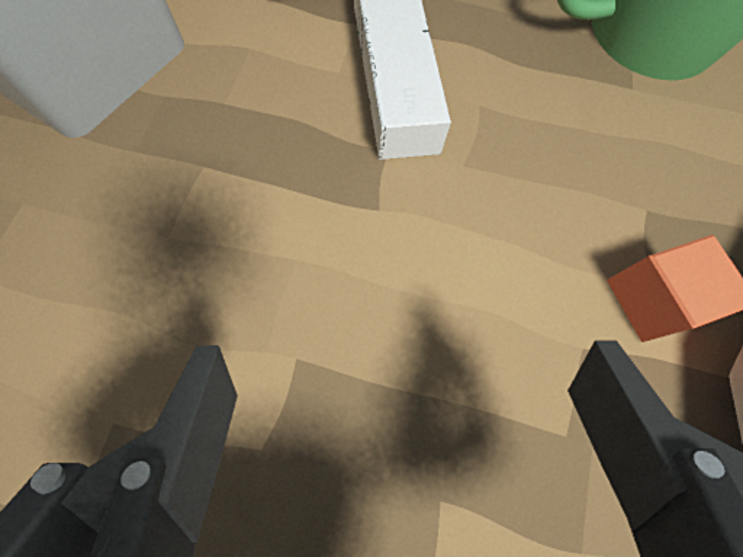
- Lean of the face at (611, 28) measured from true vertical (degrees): 6 degrees
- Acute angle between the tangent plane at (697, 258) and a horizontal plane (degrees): 0 degrees
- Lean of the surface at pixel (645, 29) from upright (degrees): 4 degrees
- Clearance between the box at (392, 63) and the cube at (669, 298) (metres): 0.107 m
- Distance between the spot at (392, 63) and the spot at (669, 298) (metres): 0.170 m
